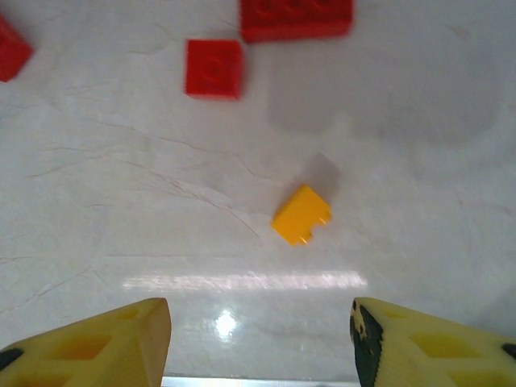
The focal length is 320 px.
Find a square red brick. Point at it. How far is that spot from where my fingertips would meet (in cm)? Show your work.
Where the fingertips would meet: at (259, 314), depth ≈ 9.3 cm
Square red brick: at (214, 68), depth ≈ 18.5 cm
Ahead = object depth − fingertip depth = 18.5 − 9.3 = 9.2 cm
Right of the fingertips ≈ -2.5 cm
Down from the fingertips ≈ -10.9 cm
Straight-line distance = √(ahead² + right² + down²) = √(9.2² + (-2.5)² + (-10.9)²) = 14.5 cm
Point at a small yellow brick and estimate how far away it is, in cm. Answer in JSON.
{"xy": [301, 214], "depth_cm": 18.1}
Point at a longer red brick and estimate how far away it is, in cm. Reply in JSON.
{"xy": [296, 18], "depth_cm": 17.6}
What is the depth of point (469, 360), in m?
0.058
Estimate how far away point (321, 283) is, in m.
0.213
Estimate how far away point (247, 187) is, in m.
0.212
